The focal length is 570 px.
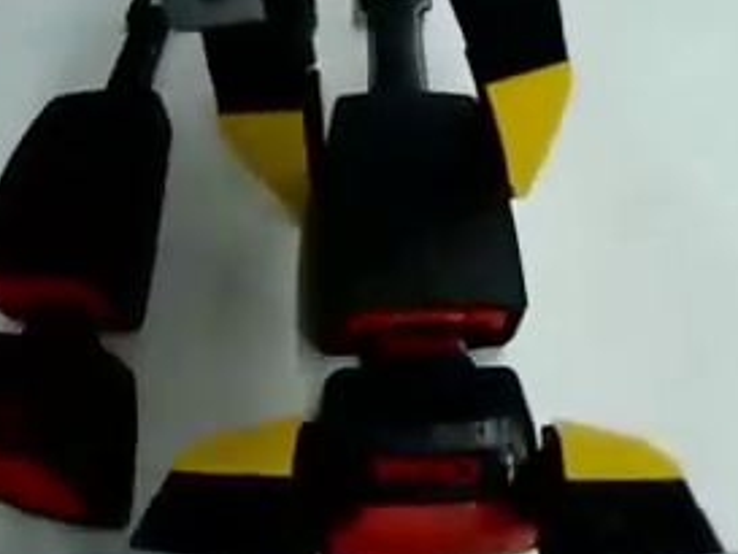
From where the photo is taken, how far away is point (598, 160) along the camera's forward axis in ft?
0.601

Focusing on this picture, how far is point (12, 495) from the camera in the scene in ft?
0.393

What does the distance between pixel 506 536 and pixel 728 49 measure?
223 millimetres

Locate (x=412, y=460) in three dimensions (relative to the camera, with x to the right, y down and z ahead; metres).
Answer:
(0.009, 0.039, 0.117)

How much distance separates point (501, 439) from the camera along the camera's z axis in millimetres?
119

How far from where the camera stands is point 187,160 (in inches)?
7.32

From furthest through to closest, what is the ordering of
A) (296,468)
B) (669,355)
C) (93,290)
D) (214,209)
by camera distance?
(214,209)
(669,355)
(93,290)
(296,468)

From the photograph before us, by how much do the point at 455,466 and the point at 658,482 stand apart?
0.044m

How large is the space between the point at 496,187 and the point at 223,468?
0.098 meters

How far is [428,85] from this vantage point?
19.8cm

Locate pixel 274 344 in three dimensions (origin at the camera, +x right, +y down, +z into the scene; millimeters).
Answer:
(-27, 20, 161)

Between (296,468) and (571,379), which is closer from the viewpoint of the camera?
(296,468)

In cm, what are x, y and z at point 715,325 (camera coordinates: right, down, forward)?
(10.8, 1.9, 15.8)

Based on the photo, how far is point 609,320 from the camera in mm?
161

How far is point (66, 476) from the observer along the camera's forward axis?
0.116m

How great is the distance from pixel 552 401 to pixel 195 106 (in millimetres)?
155

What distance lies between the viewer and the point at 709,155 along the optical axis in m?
0.184

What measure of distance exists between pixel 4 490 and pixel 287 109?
0.123m

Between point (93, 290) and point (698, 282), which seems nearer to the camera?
point (93, 290)

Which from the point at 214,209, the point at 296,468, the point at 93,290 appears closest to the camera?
the point at 296,468

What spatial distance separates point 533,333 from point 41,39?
0.237 meters

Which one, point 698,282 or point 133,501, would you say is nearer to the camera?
point 133,501

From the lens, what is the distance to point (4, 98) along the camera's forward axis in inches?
7.86
